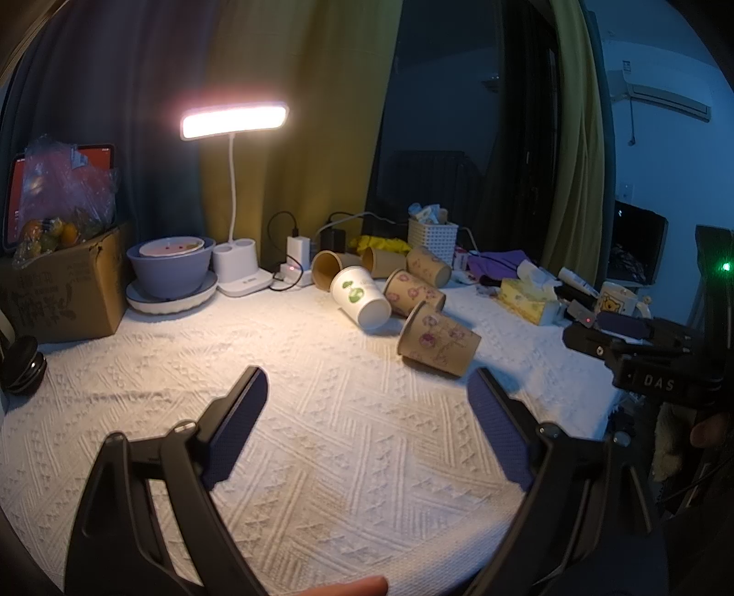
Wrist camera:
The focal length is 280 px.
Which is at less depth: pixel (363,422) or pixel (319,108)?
pixel (363,422)
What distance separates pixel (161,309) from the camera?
34 cm
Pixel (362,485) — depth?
18 cm
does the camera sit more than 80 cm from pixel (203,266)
no
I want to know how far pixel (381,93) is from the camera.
48 cm
